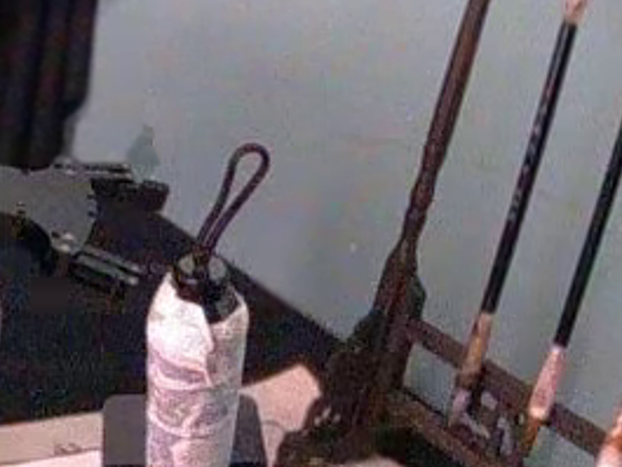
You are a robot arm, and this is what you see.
The z-distance from the camera to pixel x=444, y=264 is 71.3 cm.
In the real scene, pixel x=585, y=264 and pixel x=444, y=264 are separated by 24.2 cm, point to point.
Pixel x=339, y=160 has a depth from the camera of 79.1 cm.
From the camera's viewpoint, the farther of pixel x=212, y=313 and pixel x=585, y=264 is pixel x=585, y=264.
A string stretched from pixel x=336, y=444 to pixel x=212, y=313 would measure 47.7 cm.
The 3D distance between pixel x=576, y=172 and pixel x=339, y=160 comes to 21.7 cm.
The distance from the camera to pixel x=576, y=172 is 63.0 cm.
In the depth comparison of pixel x=221, y=343 and pixel x=336, y=444, the closer one is pixel x=221, y=343.
